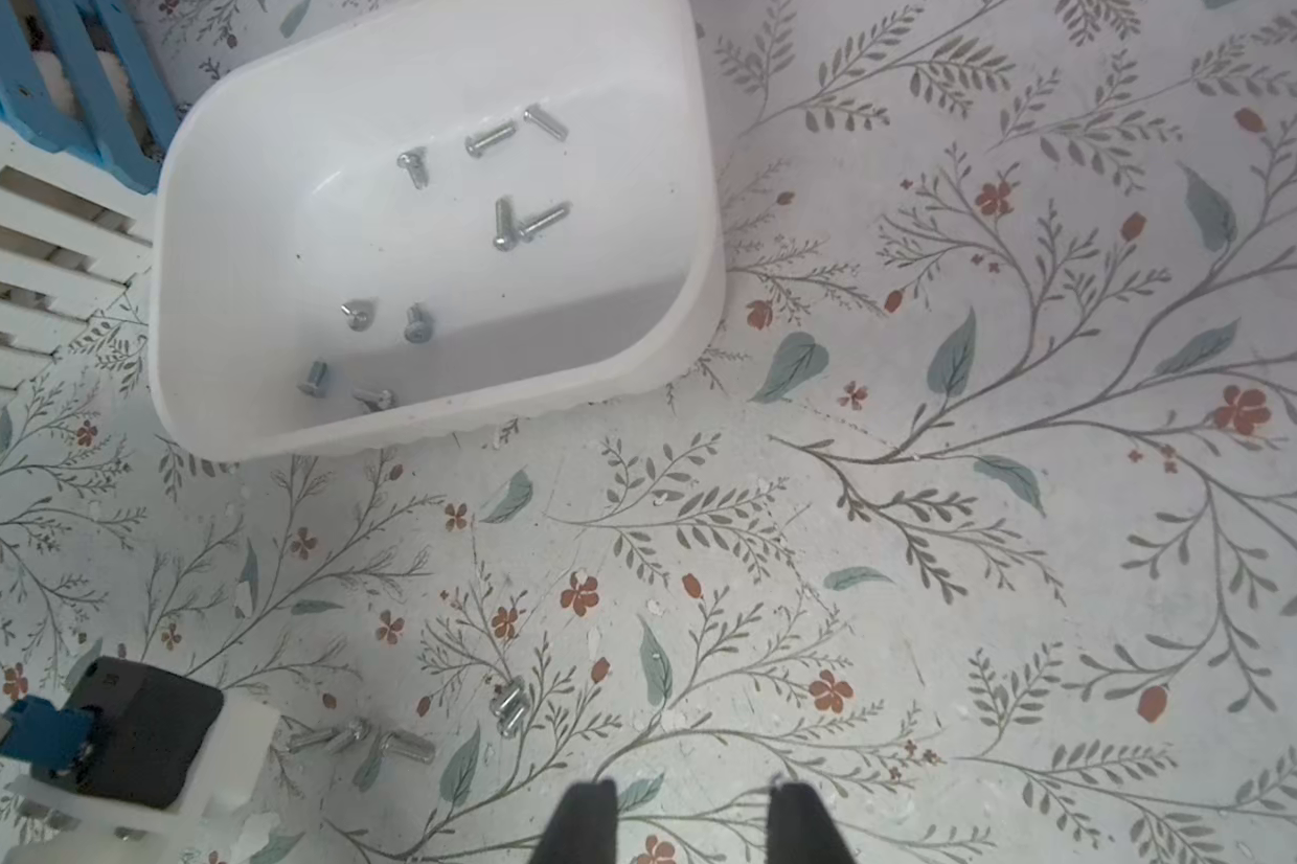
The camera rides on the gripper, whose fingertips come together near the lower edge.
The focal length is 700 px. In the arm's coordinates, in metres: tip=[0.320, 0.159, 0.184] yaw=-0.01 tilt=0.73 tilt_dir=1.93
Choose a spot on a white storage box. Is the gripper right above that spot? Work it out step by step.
White storage box: at (258, 172)
Going straight down, the gripper lands at: (837, 677)
Error right in the picture ≈ -0.262 m
Error up in the picture ≈ 0.210 m
Picture right, in the arm's axes = (cos(yaw), sin(yaw)) = (cos(-0.01), sin(-0.01)) = (1.000, -0.010)
Picture up, in the arm's axes = (-sin(yaw), cos(yaw)) = (0.010, 1.000)
Move = error right × picture right + error up × picture up = -0.262 × (1.000, -0.010) + 0.210 × (0.010, 1.000) = (-0.260, 0.213) m
Goal = tip + move = (0.320, 0.159) + (-0.260, 0.213) = (0.060, 0.372) m
Length of the move = √((-0.260)² + 0.213²) = 0.336 m
Lined up (within 0.02 m)? 0.336 ≥ 0.02, so no
